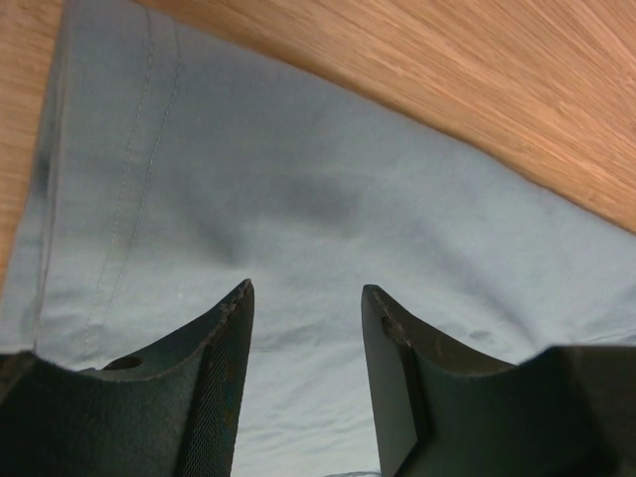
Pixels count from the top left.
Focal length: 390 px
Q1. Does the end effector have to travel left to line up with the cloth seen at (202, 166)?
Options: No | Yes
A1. Yes

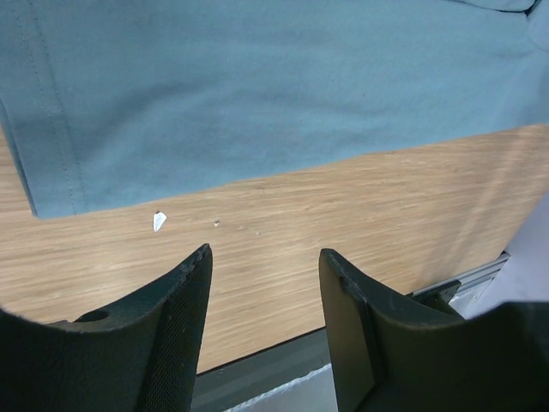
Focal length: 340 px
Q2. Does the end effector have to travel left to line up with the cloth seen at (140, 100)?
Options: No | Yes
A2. Yes

